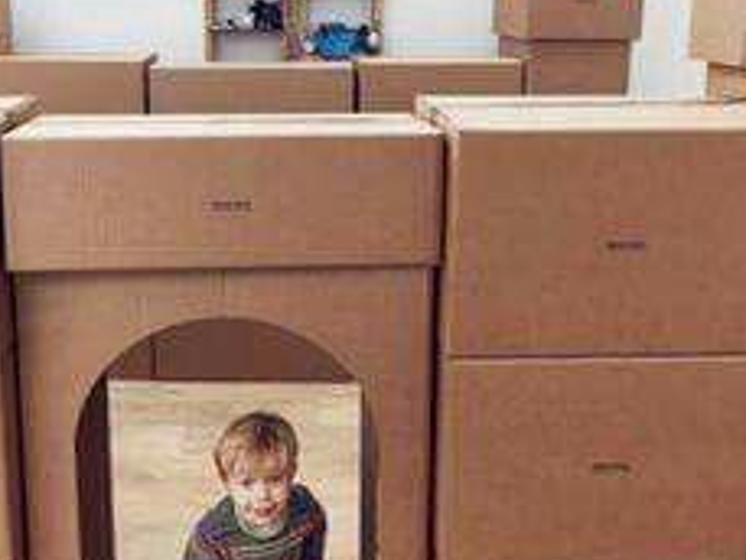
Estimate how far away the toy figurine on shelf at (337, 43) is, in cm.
564.5
